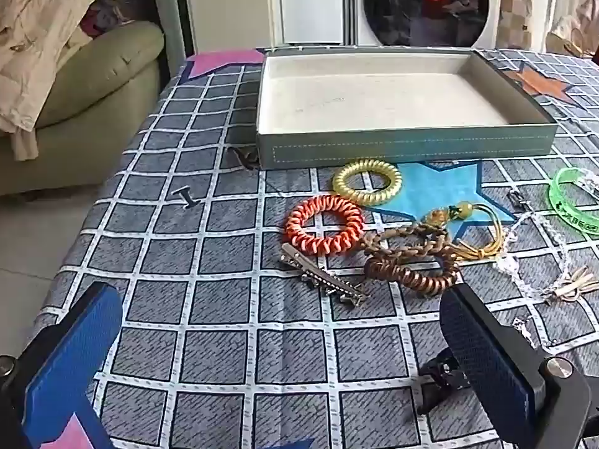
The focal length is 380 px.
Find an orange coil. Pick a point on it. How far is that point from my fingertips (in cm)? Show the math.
Where the fingertips would meet: pixel (279, 275), depth ≈ 13.1 cm
Orange coil: pixel (329, 202), depth ≈ 28.2 cm
Ahead = object depth − fingertip depth = 28.2 − 13.1 = 15.1 cm
Right of the fingertips ≈ 3.6 cm
Down from the fingertips ≈ -1.5 cm
Distance = √(ahead² + right² + down²) = √(15.1² + 3.6² + (-1.5)²) = 15.6 cm
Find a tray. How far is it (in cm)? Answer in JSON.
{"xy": [339, 105], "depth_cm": 41.5}
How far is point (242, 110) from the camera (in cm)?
42.7
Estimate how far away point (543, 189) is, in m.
0.281
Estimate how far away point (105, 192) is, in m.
0.321
